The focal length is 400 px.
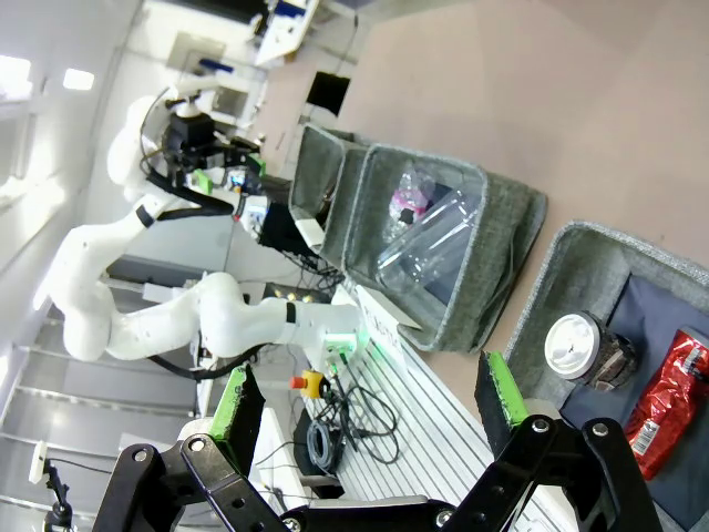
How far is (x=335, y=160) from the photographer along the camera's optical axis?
957 mm

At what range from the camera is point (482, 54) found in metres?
0.568

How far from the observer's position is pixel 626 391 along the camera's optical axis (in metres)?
0.310

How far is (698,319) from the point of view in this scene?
25.5 cm

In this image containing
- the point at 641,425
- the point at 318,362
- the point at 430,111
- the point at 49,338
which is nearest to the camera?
the point at 641,425

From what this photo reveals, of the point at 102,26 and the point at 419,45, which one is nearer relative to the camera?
the point at 419,45

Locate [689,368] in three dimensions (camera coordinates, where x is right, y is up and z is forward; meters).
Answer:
(0.259, -0.073, 0.229)

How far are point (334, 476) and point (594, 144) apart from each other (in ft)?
3.313

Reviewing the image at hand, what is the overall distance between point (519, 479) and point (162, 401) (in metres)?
3.905

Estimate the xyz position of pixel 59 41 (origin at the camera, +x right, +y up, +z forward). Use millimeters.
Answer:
(-2500, 1967, 2336)

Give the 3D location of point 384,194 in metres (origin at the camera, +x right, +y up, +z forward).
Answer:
(0.051, 0.132, 0.662)

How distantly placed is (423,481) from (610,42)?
0.809 meters

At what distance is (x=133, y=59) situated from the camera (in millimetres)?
4438

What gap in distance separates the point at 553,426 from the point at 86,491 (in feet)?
11.124

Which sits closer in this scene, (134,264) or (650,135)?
(650,135)

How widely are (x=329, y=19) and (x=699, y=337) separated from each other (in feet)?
10.499

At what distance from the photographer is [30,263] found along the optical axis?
2963mm

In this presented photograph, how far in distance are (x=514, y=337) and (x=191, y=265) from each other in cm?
533.0

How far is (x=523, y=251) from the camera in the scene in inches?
17.62

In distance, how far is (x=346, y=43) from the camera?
2.764 m

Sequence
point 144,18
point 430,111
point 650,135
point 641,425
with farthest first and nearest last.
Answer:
point 144,18 → point 430,111 → point 650,135 → point 641,425

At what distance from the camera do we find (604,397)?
1.084 ft

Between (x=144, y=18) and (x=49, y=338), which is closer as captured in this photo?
(x=49, y=338)
